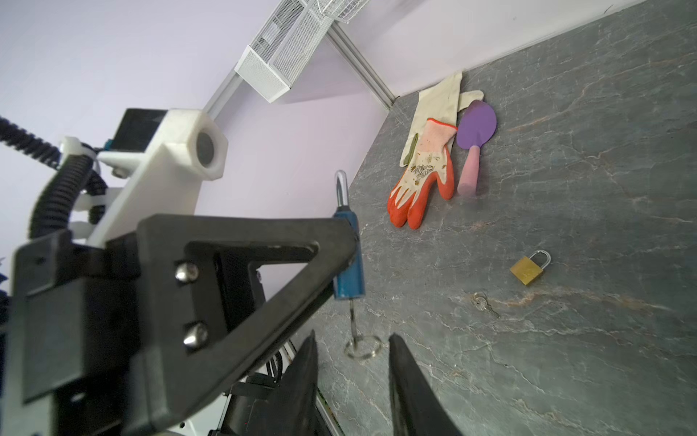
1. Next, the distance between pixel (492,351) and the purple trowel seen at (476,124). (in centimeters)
35.5
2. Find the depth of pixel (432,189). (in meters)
0.470
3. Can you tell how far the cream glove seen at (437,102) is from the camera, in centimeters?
57.8
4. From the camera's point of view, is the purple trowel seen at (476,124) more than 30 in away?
no
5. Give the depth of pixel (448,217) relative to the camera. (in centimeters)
41.3
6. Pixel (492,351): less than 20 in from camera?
yes
